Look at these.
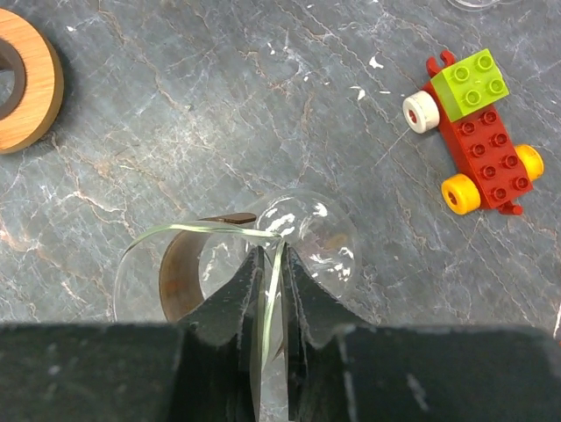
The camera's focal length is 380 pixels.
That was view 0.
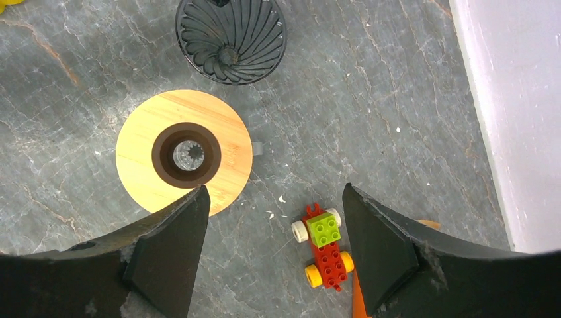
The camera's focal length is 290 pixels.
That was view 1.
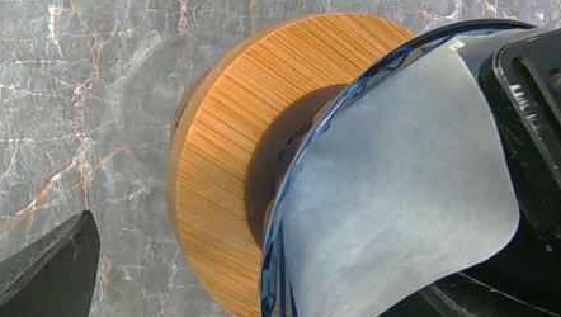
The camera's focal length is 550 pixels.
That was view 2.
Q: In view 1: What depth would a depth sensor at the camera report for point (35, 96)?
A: 31 centimeters
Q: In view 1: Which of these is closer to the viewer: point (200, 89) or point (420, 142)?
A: Point (200, 89)
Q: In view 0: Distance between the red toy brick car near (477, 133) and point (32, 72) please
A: 30 centimeters
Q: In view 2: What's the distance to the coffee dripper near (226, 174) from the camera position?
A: 16 centimeters
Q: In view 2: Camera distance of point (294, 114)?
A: 17 centimeters
